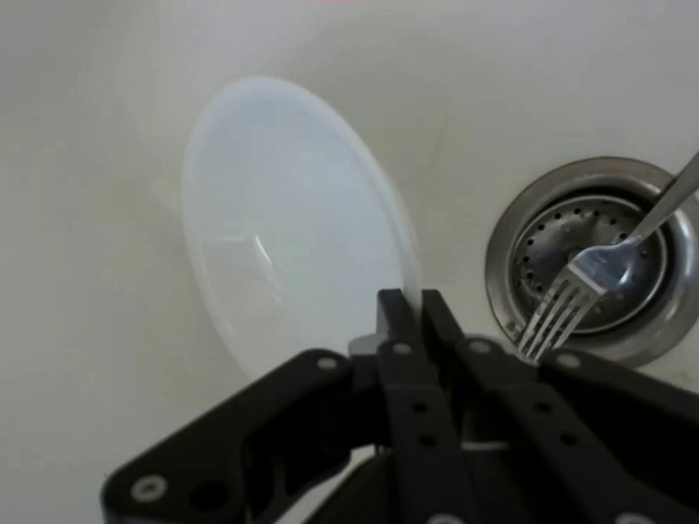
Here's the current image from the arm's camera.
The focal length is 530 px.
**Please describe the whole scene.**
A black gripper is at the rim of a smooth white dish in a pale sink. To the right, a metal fork lies across a round drain with small holes in it.

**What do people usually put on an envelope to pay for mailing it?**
A postage stamp

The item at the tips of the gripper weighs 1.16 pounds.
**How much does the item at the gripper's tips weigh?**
1.16 pounds

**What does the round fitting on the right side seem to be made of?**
It seems to be made of shiny metal.

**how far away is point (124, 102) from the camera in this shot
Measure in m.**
0.263

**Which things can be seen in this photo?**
A white dish, a fork, a sink drain and a black gripper are in view.

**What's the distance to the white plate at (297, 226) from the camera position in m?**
0.198

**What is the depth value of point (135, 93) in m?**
0.263

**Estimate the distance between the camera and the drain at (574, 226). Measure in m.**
0.279

